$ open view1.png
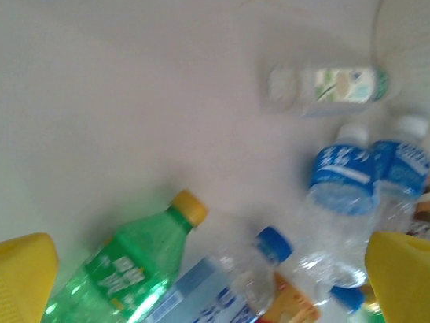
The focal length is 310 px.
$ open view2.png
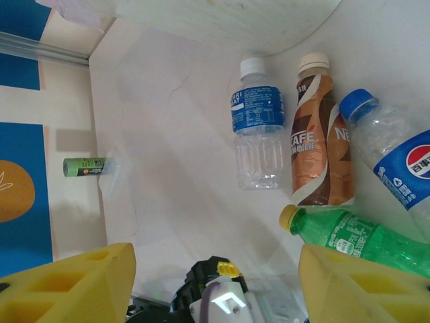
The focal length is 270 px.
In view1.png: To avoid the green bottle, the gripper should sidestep right.
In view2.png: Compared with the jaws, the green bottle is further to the right in the image.
